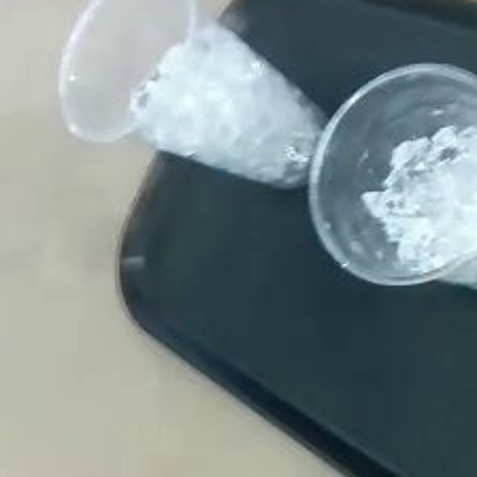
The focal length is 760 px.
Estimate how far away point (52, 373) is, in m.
0.565
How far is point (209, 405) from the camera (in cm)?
47.3
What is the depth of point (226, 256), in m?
0.484
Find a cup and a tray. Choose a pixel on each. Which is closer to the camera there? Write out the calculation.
Cup: pixel (422, 194), depth ≈ 33.4 cm
Tray: pixel (461, 403), depth ≈ 37.8 cm
Comparison: 33.4 < 37.8
Closer to the camera: cup
